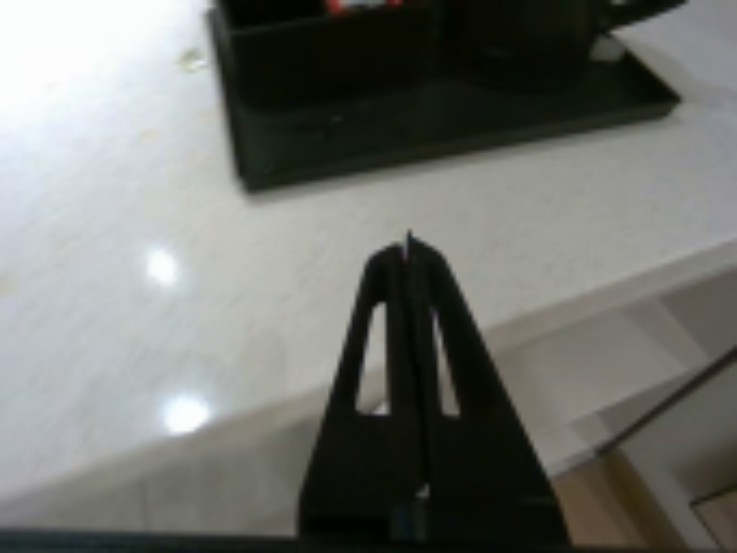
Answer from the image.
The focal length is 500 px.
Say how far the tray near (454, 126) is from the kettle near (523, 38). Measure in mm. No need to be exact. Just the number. 98
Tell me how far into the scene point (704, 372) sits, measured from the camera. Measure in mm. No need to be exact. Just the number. 713
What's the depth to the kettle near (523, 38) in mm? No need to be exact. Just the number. 393
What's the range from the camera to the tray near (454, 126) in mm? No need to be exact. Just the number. 373
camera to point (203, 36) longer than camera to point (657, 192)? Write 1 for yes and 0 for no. 1
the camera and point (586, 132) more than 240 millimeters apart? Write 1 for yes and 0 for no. 1
